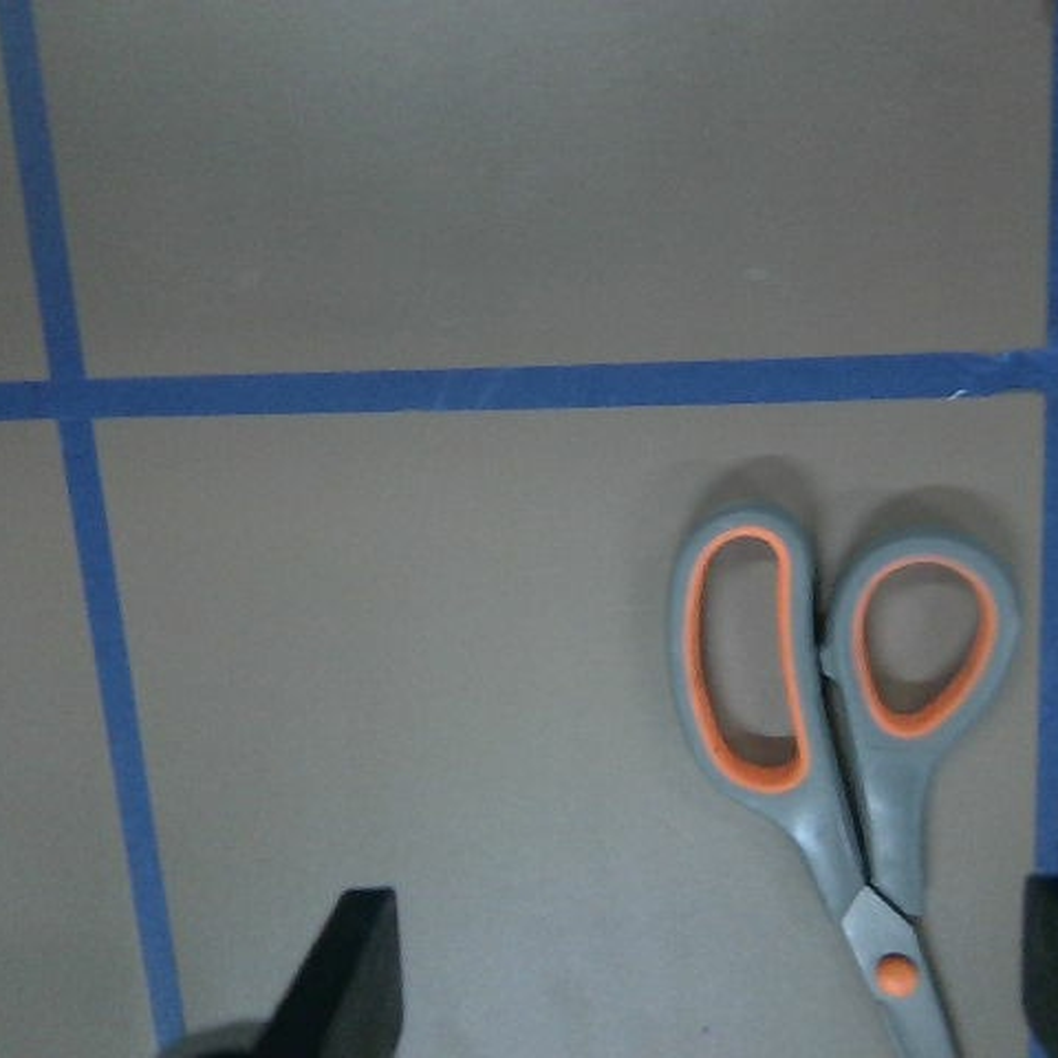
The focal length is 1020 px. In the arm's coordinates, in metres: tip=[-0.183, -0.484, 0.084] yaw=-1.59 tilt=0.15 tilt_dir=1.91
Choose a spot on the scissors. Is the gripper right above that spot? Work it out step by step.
Scissors: pixel (867, 860)
Spot straight below the gripper: (733, 711)
Error right in the picture: about 0.032 m
Error up in the picture: about -0.034 m
Picture right, in the arm's axes = (cos(yaw), sin(yaw)) = (cos(-1.59), sin(-1.59)) = (-0.019, -1.000)
Picture up, in the arm's axes = (-sin(yaw), cos(yaw)) = (1.000, -0.019)
Move = error right * picture right + error up * picture up = 0.032 * (-0.019, -1.000) + (-0.034) * (1.000, -0.019) = (-0.035, -0.031) m
New position = tip + move = (-0.183, -0.484) + (-0.035, -0.031) = (-0.218, -0.515) m
Distance to move = sqrt((-0.035)^2 + (-0.031)^2) = 0.047 m
Lined up (within 0.02 m)? 0.047 >= 0.02, so no
